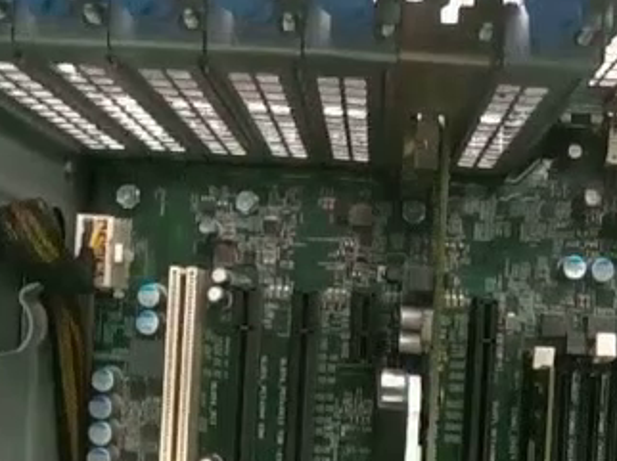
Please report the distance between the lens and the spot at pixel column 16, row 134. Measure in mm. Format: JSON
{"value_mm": 230}

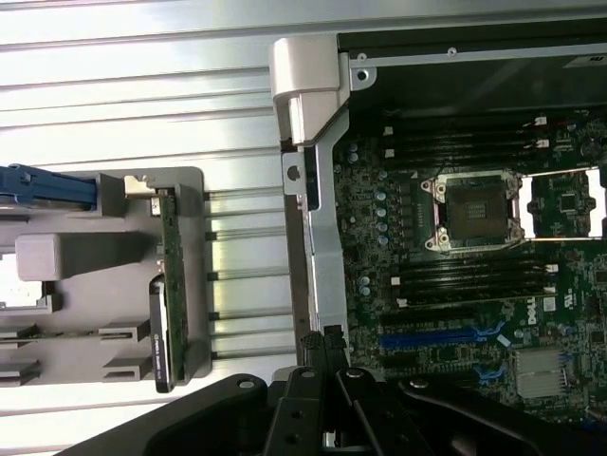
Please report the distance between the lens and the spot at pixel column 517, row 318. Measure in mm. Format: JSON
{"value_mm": 357}

